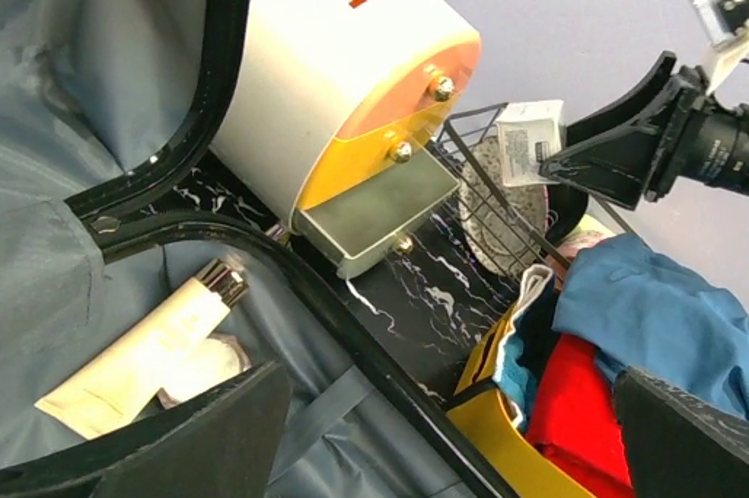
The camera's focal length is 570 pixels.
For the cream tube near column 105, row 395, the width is 4.0 centimeters.
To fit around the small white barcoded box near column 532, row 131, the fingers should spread 5.0 centimeters.
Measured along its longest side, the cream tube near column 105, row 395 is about 14.3 centimeters.
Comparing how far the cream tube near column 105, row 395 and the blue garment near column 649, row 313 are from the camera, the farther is the blue garment.
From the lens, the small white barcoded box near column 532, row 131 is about 44.5 centimeters away.
